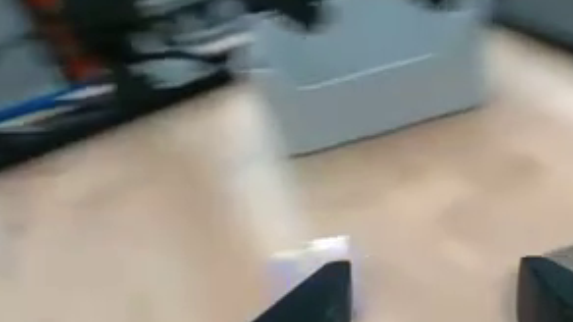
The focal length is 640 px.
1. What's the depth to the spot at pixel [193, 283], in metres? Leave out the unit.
0.416
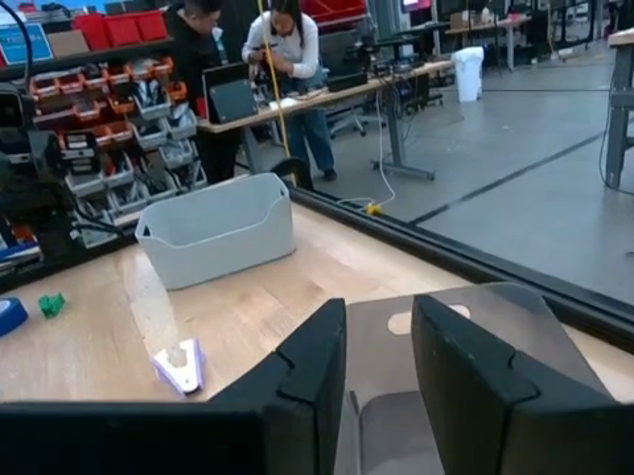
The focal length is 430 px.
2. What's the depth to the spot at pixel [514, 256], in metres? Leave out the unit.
1.964
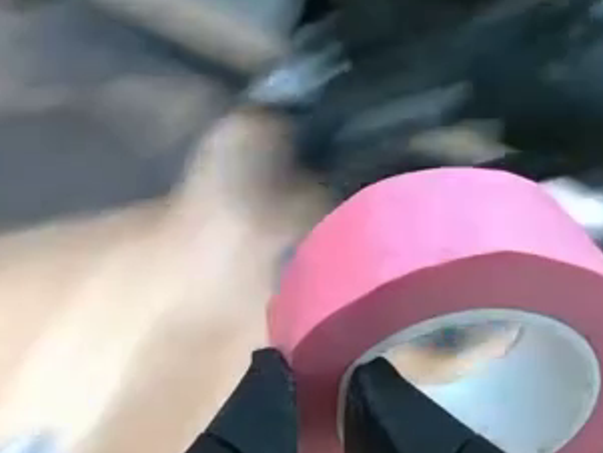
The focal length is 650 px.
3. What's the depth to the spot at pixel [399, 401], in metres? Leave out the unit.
0.084
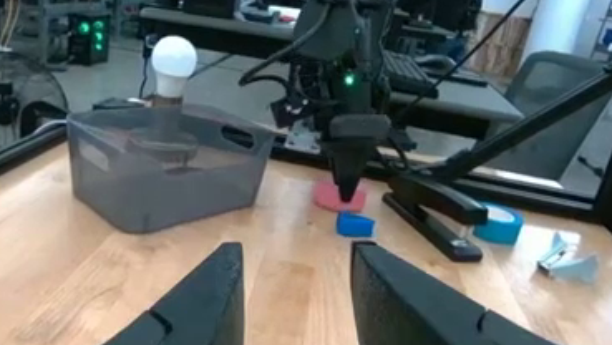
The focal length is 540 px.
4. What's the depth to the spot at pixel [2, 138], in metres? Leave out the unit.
2.368
